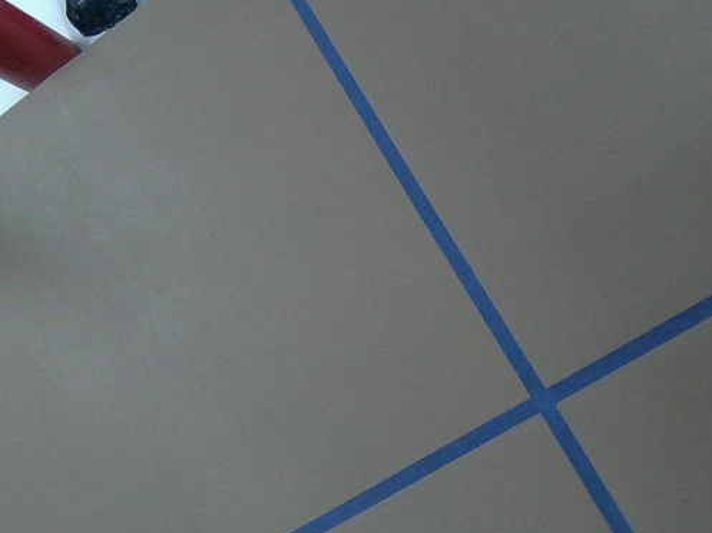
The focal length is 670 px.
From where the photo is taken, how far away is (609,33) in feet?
1.330

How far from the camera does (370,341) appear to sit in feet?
1.404

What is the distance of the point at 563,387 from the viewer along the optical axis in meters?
0.388

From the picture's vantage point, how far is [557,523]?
0.381 meters

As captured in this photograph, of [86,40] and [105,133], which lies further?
[86,40]

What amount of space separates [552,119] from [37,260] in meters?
0.391

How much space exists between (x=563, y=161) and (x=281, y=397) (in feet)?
0.770

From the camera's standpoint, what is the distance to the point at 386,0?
454 millimetres

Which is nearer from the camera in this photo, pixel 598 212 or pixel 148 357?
pixel 598 212

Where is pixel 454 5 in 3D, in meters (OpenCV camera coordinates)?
(0.066, -0.174, 0.439)

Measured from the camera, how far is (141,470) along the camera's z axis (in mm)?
467

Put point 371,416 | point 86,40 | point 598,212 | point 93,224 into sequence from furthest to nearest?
point 86,40 → point 93,224 → point 371,416 → point 598,212

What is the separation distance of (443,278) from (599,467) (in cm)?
14.1

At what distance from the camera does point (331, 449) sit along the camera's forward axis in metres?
0.427

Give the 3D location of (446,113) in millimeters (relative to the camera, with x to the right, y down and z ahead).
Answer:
(59, -99, 431)

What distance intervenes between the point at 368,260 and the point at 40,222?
0.269 m

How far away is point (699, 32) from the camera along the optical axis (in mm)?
389

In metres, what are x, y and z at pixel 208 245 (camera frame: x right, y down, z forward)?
(-0.104, -0.015, 0.473)

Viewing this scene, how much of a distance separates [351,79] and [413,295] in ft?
0.510

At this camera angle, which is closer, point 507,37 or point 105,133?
point 507,37

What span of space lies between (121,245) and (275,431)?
18.2 centimetres

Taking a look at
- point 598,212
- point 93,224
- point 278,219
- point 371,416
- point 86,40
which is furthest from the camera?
point 86,40

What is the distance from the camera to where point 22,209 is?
0.528 metres
